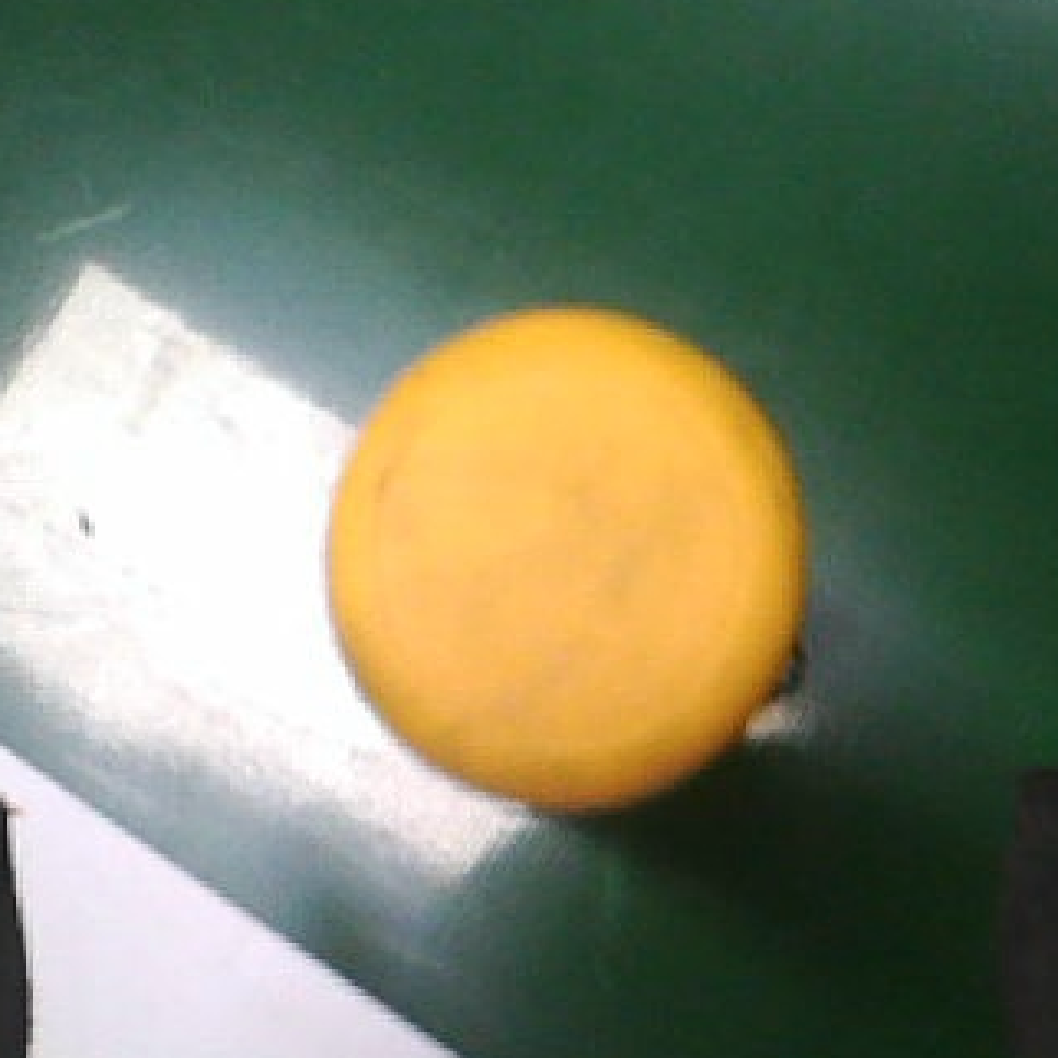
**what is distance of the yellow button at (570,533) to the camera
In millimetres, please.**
I'd estimate 116 millimetres.

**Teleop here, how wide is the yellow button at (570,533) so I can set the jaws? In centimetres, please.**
roughly 3.5 centimetres

